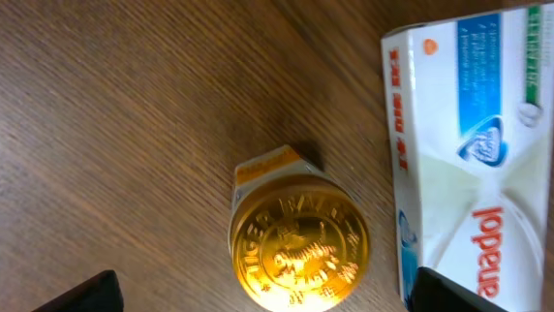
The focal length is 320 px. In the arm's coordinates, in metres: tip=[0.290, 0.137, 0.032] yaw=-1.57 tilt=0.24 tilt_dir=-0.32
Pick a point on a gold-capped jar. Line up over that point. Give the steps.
Gold-capped jar: pixel (299, 243)
Where the gripper would land: (265, 286)
Error right in the picture ≈ 0.008 m
Error up in the picture ≈ 0.018 m
Picture right, in the arm's axes = (cos(yaw), sin(yaw)) = (cos(-1.57), sin(-1.57)) = (0.001, -1.000)
Picture up, in the arm's axes = (-sin(yaw), cos(yaw)) = (1.000, 0.001)
Move = error right × picture right + error up × picture up = 0.008 × (0.001, -1.000) + 0.018 × (1.000, 0.001) = (0.018, -0.008) m
New position = tip + move = (0.290, 0.137) + (0.018, -0.008) = (0.308, 0.129) m
Distance to move = √(0.018² + (-0.008)²) = 0.01970 m
Lined up before moving (within 0.02 m)? 0.01970 < 0.02, so yes
